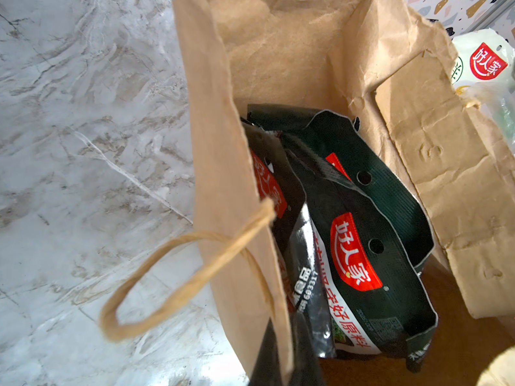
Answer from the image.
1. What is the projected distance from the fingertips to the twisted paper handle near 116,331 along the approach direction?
Moving straight along its axis, the tool tip reaches the level of the twisted paper handle near 116,331 after 103 mm.
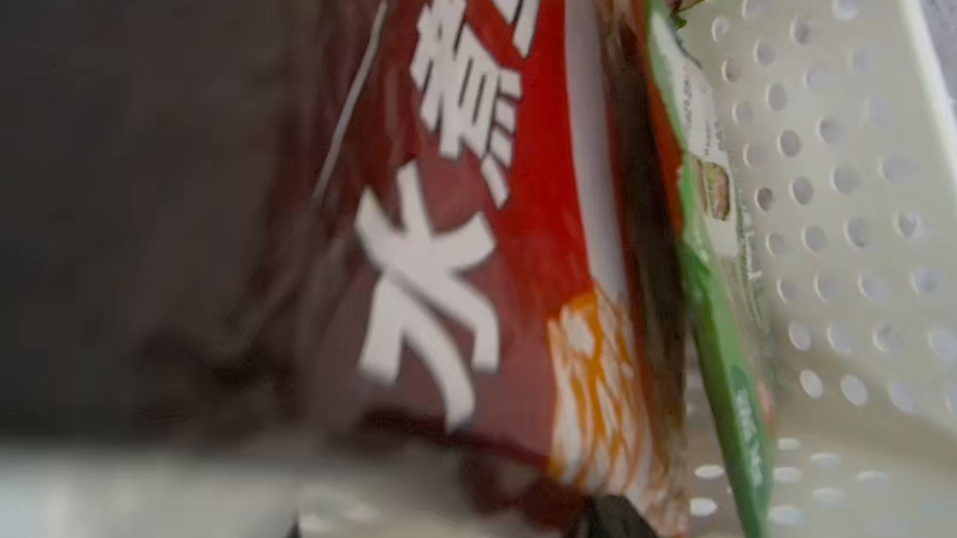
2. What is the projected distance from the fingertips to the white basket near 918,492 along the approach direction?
Moving straight along its axis, the tool tip reaches the level of the white basket near 918,492 after 40 mm.
